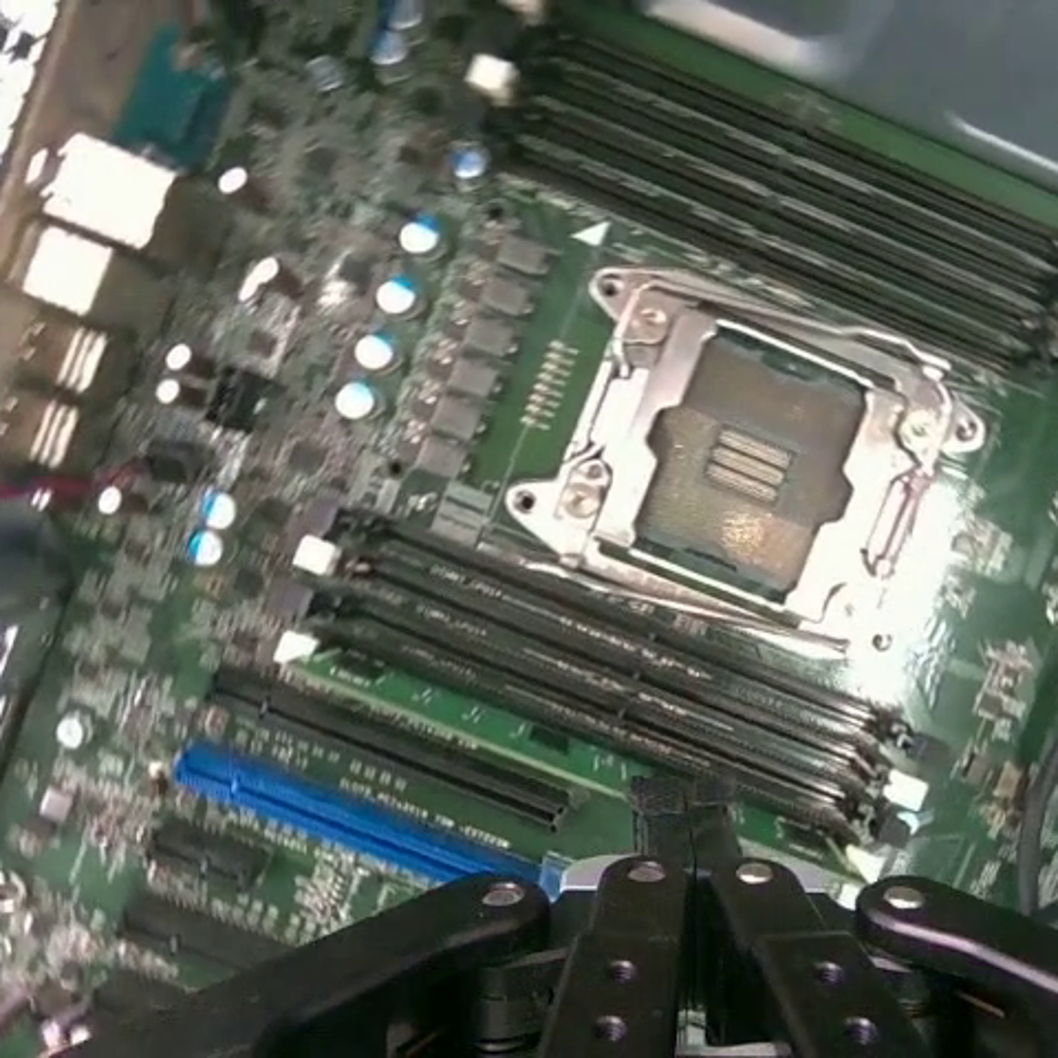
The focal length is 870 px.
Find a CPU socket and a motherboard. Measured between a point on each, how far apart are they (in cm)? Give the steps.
CPU socket: at (759, 446), depth ~ 21.2 cm
Motherboard: at (567, 413), depth ~ 21.3 cm
Difference in the image plane ~ 4.8 cm
Depth difference = 21.3 - 21.2 = 0.1 cm
Total distance = sqrt(difference in the image plane**2 + depth difference**2) = sqrt(4.8**2 + 0.1**2) = 4.8 cm
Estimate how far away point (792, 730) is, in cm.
21.6
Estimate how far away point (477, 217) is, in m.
0.211
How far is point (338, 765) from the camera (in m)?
0.215
